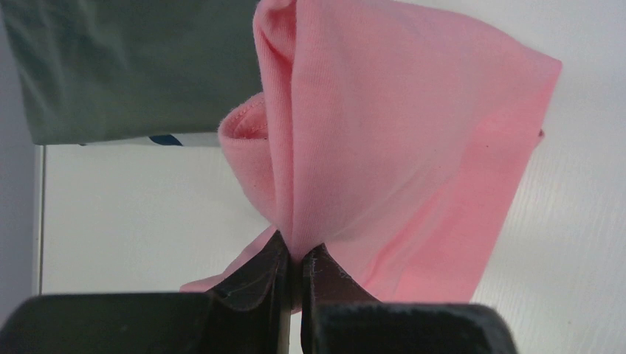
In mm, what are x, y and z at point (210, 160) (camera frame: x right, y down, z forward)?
(-99, -18, 290)

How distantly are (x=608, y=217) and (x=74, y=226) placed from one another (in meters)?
0.49

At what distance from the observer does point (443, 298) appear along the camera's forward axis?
0.852ft

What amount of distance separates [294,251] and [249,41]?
0.15 meters

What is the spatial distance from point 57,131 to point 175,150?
0.09 metres

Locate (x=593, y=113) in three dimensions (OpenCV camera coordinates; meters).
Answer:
(0.198, -0.048, 0.225)

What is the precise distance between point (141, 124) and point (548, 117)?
0.30 metres

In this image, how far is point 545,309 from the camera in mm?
251

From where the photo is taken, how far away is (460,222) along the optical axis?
0.24 m

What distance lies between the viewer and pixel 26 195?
0.35 metres

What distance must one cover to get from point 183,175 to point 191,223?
0.05m

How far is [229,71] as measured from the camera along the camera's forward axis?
0.21 metres

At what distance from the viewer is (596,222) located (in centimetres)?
23.5

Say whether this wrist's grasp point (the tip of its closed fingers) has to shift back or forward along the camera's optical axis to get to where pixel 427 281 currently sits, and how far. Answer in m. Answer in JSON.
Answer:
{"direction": "forward", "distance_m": 0.105}

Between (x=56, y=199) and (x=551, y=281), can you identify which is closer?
(x=551, y=281)

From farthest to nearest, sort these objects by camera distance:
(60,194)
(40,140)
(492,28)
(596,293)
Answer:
1. (60,194)
2. (40,140)
3. (596,293)
4. (492,28)

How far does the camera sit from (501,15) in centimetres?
22.8

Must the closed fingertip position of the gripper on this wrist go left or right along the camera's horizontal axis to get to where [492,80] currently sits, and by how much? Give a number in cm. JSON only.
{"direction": "right", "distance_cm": 12.4}

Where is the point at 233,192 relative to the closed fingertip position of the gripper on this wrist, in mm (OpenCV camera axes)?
(-69, -12, 142)

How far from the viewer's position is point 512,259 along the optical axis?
9.85 inches

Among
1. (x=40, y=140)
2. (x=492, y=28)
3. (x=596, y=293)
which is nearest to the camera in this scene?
(x=492, y=28)

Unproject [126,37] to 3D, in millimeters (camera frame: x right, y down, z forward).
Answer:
(-139, -104, 228)

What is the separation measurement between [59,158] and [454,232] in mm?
387

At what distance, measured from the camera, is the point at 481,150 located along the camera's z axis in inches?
9.22

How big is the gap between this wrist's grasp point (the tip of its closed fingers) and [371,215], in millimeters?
34

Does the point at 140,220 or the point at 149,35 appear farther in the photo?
the point at 140,220

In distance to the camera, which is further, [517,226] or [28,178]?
[28,178]
